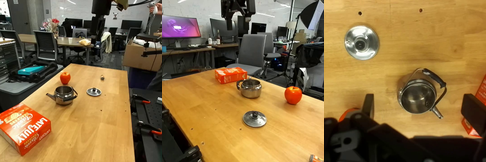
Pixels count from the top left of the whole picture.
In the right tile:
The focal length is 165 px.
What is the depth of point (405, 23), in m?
0.445
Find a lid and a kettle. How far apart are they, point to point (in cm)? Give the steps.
Lid: at (353, 49), depth ≈ 46.1 cm
Kettle: at (412, 101), depth ≈ 48.6 cm
Difference across the image ≈ 22.4 cm
Depth difference = 48.6 - 46.1 = 2.5 cm
Distance = √(difference across the image² + depth difference²) = √(22.4² + 2.5²) = 22.5 cm
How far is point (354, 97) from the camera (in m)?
0.537
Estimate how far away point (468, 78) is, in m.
0.511
